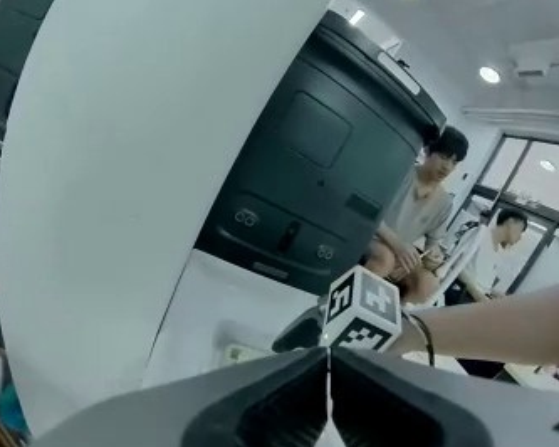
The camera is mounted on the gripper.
Q: Tell which is farther away: the spot at pixel x=308, y=224 or the spot at pixel x=529, y=36.
A: the spot at pixel x=529, y=36
Q: Figure out whether the spot at pixel x=504, y=17 or the spot at pixel x=527, y=168 is nearer the camera.
A: the spot at pixel x=504, y=17
Q: Find the depth of the spot at pixel x=407, y=204. Round it. Spell it out.
A: one hundred sixteen centimetres
Q: I'd like the distance from the camera to the spot at pixel x=140, y=19. Round it. Spell it out.
A: fifteen centimetres
Q: So how far away from us is the spot at pixel x=121, y=227 in this picture? Round it. Spell it out.
A: twenty-one centimetres
Q: Roughly how far is the spot at pixel x=121, y=227 from the spot at pixel x=308, y=224 in the actual scene? Round it. Spell it out.
A: forty-four centimetres
